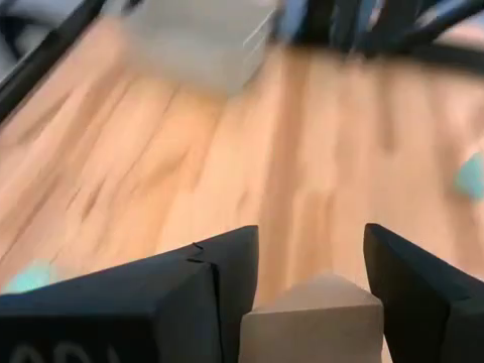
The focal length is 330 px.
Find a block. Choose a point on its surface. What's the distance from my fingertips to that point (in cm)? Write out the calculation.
Where the fingertips would meet: at (308, 241), depth: about 11.0 cm
Block: at (319, 326), depth: about 8.4 cm
Ahead = object depth - fingertip depth = 8.4 - 11.0 = -2.6 cm
Right of the fingertips: about 0.0 cm
Down from the fingertips: about 1.7 cm
Straight-line distance = sqrt(ahead^2 + right^2 + down^2) = sqrt((-2.6)^2 + 0.0^2 + 1.7^2) = 3.1 cm
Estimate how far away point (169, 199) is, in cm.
35.5
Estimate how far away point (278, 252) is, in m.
0.334
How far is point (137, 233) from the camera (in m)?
0.327
